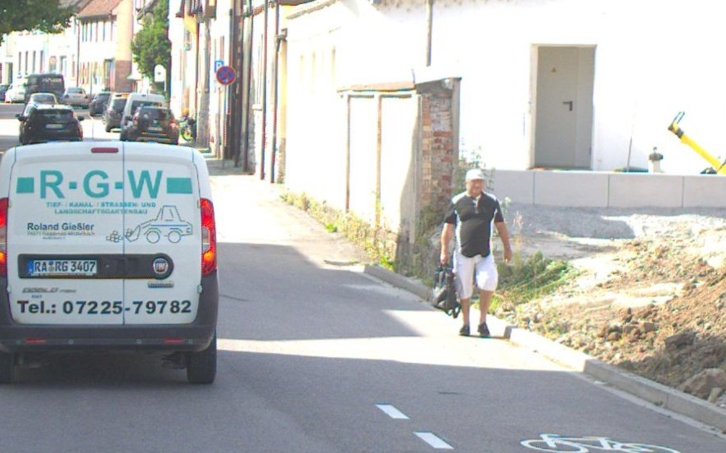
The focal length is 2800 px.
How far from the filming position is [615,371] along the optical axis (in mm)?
24256

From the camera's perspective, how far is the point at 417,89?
4002cm

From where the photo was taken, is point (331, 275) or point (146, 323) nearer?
point (146, 323)

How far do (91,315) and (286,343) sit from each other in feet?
18.5

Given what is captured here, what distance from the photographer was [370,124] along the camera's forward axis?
4638 cm

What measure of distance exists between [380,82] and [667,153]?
5.21m

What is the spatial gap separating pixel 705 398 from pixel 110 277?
15.1 feet

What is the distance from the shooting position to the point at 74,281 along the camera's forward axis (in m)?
20.3

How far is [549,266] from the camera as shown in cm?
3293

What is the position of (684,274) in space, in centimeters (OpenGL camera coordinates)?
(366, -54, -3208)

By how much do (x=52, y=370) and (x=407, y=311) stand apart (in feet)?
36.5

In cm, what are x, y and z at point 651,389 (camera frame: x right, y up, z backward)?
(232, -131, -2272)

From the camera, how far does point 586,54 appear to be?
47964 mm

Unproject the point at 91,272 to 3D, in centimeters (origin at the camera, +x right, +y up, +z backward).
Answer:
(-199, -34, -2046)

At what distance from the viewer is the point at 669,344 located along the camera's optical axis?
1011 inches

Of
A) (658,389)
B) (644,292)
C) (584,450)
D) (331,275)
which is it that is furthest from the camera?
(331,275)

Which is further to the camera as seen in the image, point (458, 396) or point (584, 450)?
point (458, 396)

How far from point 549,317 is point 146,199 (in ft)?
32.3

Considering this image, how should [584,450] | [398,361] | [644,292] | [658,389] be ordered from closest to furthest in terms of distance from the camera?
[584,450] → [658,389] → [398,361] → [644,292]

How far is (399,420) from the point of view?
1915 centimetres

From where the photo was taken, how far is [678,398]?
71.7 feet

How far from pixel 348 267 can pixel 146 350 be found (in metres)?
18.5

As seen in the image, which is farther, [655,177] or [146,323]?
[655,177]
